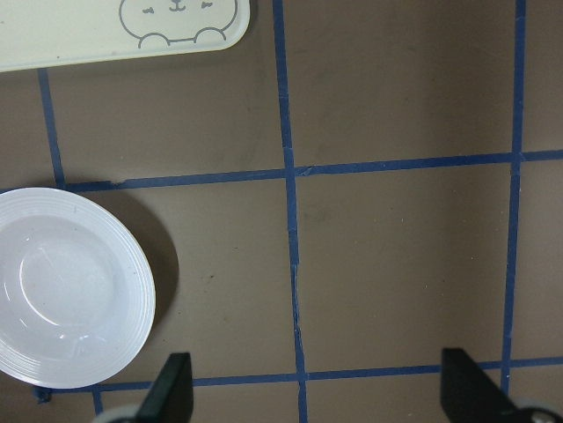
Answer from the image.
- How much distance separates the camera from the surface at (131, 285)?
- 43.0 centimeters
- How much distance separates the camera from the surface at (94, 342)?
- 45.7 centimeters
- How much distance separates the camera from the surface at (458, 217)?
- 44.3 centimeters
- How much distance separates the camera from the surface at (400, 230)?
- 44.7 centimeters
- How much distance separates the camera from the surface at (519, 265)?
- 45.3 centimeters
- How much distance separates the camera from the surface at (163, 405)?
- 11.3 centimeters
